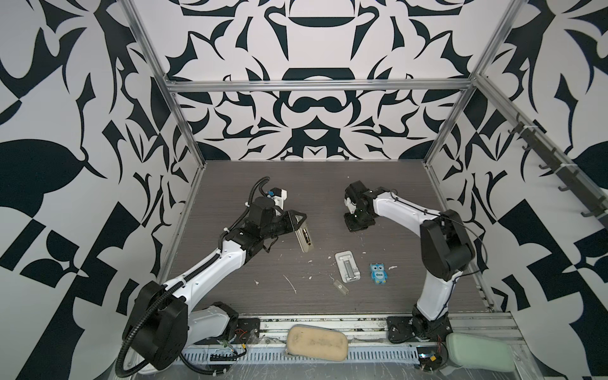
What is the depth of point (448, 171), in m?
1.122
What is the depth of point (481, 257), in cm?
90.9
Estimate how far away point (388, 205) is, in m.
0.638
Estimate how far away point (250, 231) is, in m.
0.641
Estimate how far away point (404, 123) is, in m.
1.113
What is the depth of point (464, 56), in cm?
89.0
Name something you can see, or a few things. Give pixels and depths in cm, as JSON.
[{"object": "remote battery cover", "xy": [338, 284], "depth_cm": 84.4}, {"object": "blue owl figurine", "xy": [378, 274], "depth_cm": 85.3}]
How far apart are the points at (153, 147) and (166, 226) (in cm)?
31.6
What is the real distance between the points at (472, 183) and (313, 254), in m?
0.691
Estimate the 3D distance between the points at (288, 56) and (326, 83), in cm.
17.5
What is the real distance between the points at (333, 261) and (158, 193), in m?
0.724
